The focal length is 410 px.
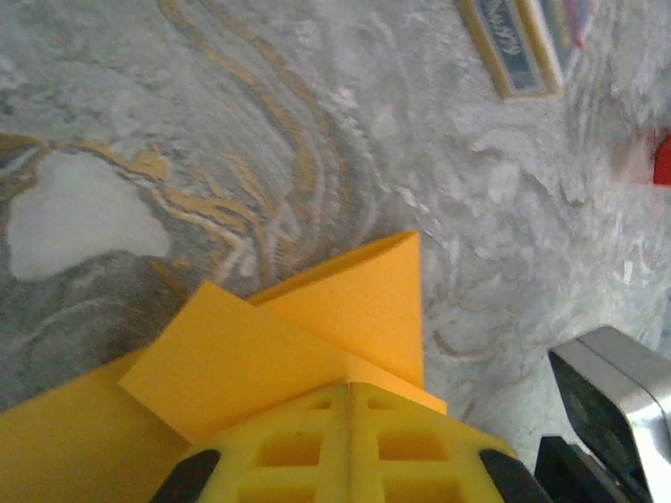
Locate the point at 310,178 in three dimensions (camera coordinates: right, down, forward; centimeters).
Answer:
(-0.6, -1.6, 8.9)

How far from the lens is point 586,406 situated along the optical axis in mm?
133

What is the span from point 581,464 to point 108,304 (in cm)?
18.3

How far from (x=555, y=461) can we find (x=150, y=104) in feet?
0.641

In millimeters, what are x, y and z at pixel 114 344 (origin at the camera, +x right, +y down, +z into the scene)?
(-37, 15, 67)

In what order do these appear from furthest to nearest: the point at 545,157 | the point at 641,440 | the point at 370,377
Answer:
1. the point at 545,157
2. the point at 641,440
3. the point at 370,377

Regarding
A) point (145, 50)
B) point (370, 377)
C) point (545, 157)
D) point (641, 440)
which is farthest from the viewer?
point (545, 157)

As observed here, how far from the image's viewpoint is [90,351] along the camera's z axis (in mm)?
65

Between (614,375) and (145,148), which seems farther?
(614,375)

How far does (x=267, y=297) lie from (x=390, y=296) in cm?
3.1

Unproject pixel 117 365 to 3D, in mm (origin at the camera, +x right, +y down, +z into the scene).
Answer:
(-35, 18, 64)

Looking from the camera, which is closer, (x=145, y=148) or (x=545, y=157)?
(x=145, y=148)

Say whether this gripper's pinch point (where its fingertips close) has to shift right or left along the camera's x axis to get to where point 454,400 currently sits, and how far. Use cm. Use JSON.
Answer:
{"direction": "right", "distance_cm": 4.1}

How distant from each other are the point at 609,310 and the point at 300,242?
0.969 feet

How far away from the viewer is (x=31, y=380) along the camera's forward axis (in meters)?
0.060

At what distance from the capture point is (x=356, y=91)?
0.306ft

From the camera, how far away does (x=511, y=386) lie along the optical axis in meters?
0.190

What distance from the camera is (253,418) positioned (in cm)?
7.3

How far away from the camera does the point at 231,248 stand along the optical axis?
7.9 centimetres

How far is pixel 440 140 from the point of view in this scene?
118 millimetres

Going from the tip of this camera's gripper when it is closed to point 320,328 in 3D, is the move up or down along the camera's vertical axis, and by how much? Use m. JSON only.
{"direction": "up", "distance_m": 0.019}

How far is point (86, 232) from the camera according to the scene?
6.1cm

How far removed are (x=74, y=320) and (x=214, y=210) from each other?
28mm

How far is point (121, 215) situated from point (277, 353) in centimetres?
3.5

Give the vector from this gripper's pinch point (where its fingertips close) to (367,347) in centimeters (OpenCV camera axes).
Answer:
(0.5, -1.3, 0.2)

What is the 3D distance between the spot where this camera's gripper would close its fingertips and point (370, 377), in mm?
10

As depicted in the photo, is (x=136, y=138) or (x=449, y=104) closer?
(x=136, y=138)
